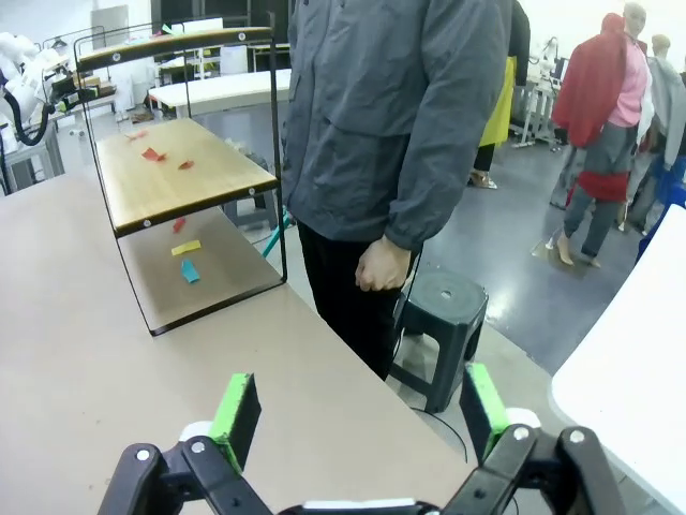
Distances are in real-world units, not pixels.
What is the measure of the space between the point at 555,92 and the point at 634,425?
461.8 centimetres

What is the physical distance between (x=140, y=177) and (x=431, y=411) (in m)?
1.23

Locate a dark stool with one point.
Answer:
(442, 311)

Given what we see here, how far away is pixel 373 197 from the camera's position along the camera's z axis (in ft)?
2.17

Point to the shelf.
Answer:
[182,177]

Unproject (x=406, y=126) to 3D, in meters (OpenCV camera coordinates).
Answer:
(0.101, -0.225, 0.586)

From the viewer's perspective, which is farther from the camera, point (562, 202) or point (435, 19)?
point (562, 202)

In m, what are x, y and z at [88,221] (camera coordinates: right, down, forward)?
(-0.536, -0.094, 0.684)

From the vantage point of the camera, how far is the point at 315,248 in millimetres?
858

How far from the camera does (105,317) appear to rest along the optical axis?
475 millimetres

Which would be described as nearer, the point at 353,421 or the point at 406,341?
the point at 353,421

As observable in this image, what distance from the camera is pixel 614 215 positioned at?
1.95 m

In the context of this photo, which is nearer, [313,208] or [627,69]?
[313,208]

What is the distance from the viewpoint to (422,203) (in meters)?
0.60

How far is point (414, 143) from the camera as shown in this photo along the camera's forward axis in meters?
0.57

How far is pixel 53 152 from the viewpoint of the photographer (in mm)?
1897

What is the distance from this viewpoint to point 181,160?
1.680 feet

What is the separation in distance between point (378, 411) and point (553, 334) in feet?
5.45

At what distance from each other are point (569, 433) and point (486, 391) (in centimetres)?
3.2
